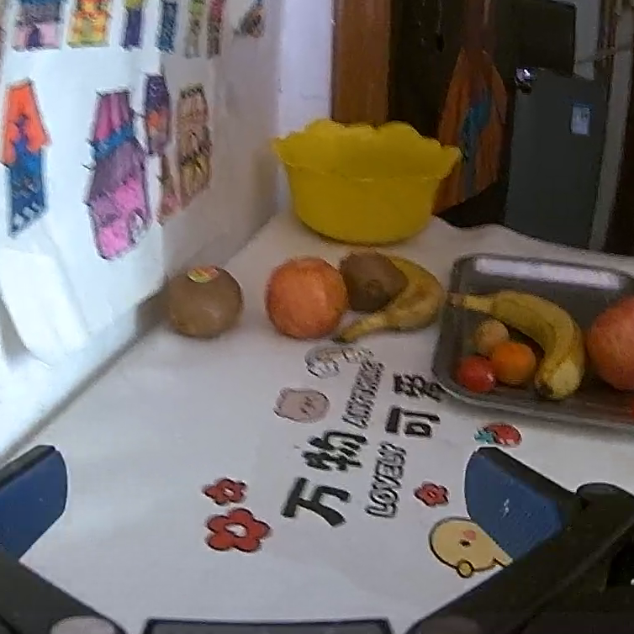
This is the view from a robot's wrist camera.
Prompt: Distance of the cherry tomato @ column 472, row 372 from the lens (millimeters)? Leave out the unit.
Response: 405

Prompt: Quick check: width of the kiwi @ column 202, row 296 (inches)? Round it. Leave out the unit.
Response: 2

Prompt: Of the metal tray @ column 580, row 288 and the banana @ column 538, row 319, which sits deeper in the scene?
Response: metal tray

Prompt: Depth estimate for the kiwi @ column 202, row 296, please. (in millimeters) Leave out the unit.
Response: 460

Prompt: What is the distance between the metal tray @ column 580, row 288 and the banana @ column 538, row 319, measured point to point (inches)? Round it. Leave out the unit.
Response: 6

